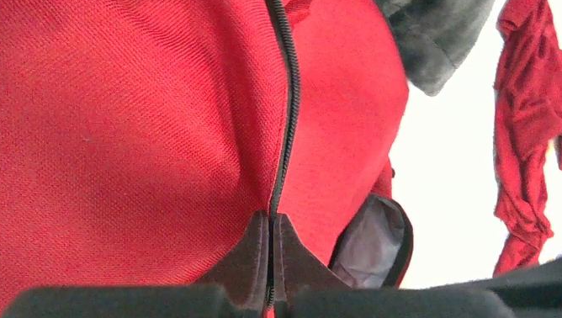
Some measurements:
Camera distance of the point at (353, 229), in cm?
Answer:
36.1 centimeters
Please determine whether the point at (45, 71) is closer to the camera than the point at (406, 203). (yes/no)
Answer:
yes
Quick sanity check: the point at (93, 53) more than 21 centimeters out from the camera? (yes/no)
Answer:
no
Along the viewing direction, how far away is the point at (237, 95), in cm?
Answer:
15.1 centimeters
